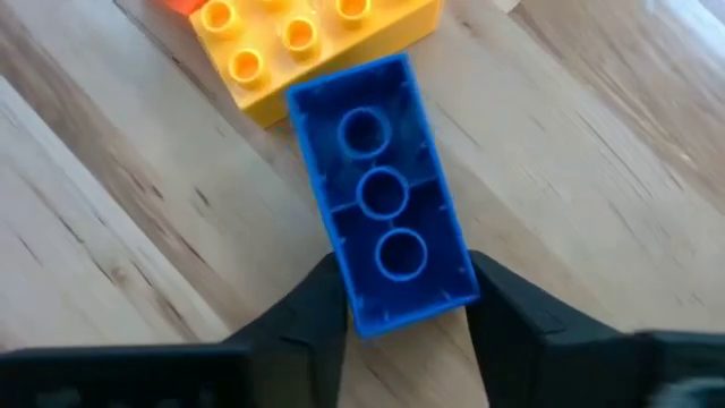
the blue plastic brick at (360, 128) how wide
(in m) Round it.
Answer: Roughly 0.03 m
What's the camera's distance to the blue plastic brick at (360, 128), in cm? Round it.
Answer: Roughly 9 cm
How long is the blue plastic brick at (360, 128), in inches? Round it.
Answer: Roughly 2 in
